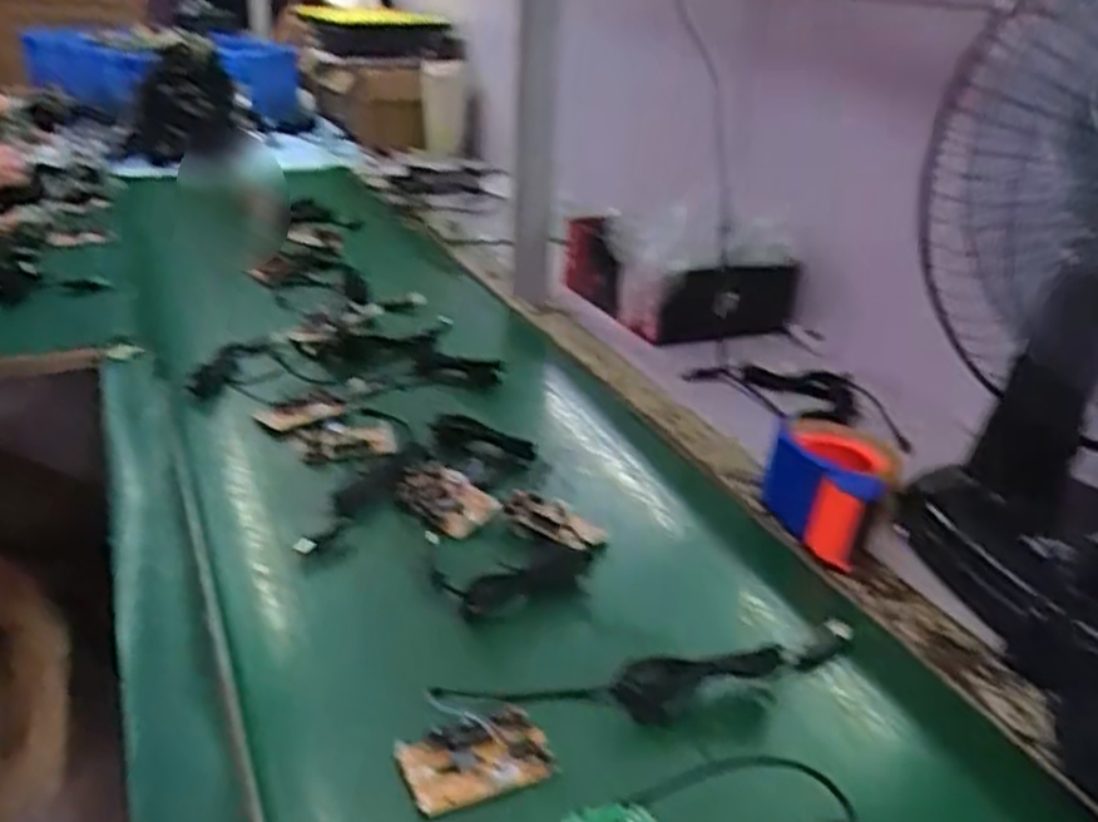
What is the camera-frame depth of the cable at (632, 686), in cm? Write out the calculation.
Edges: (436, 707), (854, 636)
True size across the line of sight ~ 25.4 cm
Apparent size = sqrt((854 - 436)**2 + (707 - 636)**2) = 424 px
Focal length ~ 960 px
Depth = focal length * true size / apparent size = 960 * 25.4 / 424 = 57.5 cm
